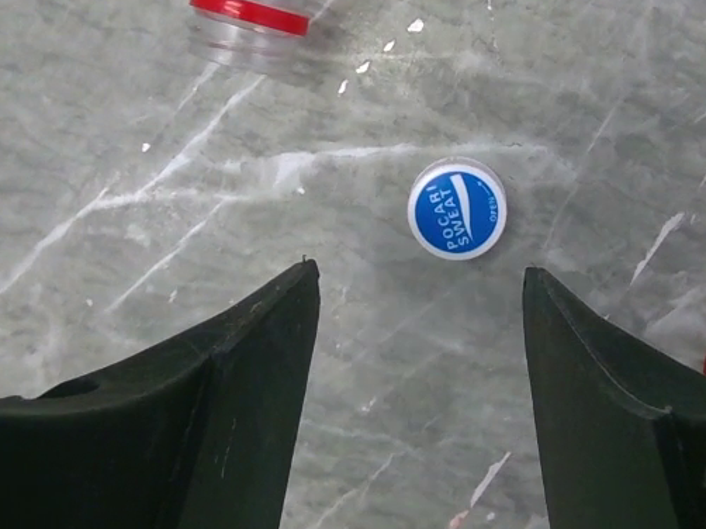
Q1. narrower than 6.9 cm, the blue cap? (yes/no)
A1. yes

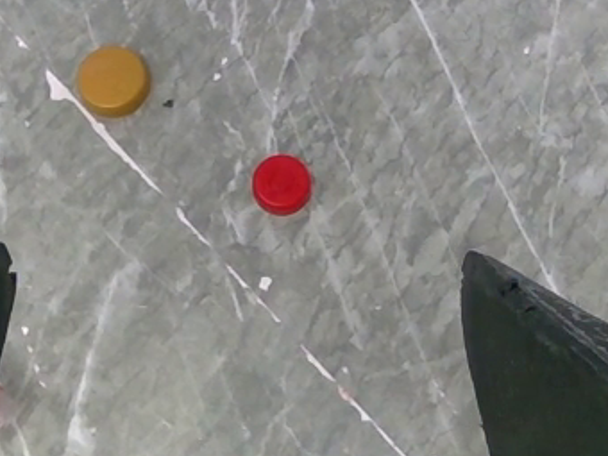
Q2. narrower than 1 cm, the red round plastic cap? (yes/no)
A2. no

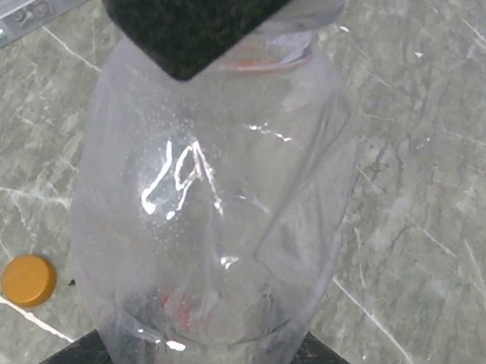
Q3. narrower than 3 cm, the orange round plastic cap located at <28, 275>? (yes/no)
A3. no

